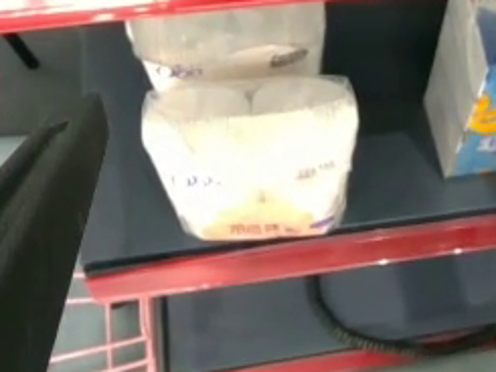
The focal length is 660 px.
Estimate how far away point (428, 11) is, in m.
0.72
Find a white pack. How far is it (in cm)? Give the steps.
Position in the image: (248, 140)
Edges: (153, 163), (352, 155)
Apparent size = √((352 − 153)² + (163 − 155)²) = 199 px
Actual size ≈ 15.0 cm
Distance = focal length × actual size ÷ apparent size = 660 × 15.0 ÷ 199 = 49.7 cm
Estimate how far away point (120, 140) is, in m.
0.65
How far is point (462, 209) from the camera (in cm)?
64.1
